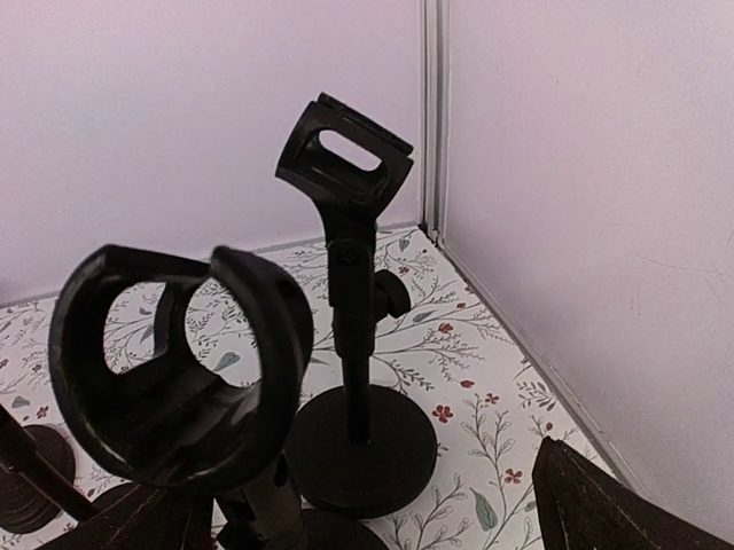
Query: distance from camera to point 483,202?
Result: approximately 48.4 centimeters
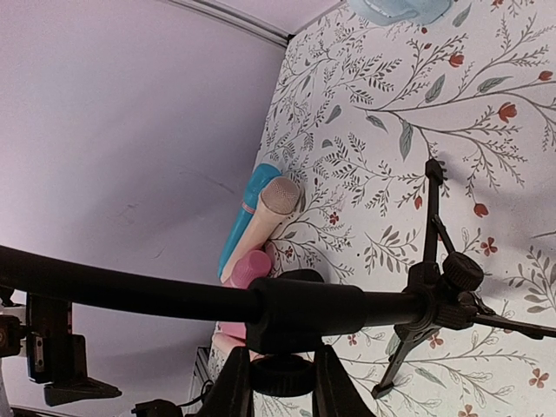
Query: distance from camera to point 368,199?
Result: approximately 27.4 centimeters
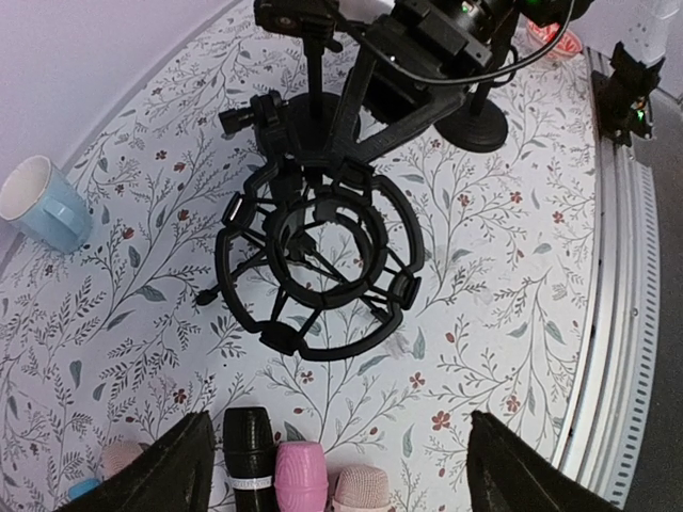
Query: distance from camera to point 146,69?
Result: approximately 52.0 centimeters
